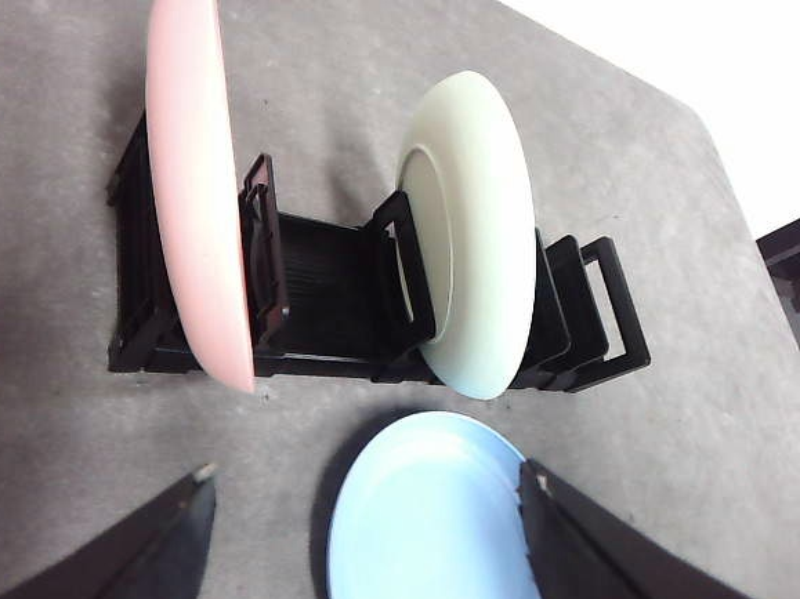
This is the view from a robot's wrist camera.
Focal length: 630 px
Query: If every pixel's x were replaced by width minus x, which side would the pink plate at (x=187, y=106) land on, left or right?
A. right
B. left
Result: A
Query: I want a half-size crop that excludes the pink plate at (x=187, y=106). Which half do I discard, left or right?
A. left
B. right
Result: A
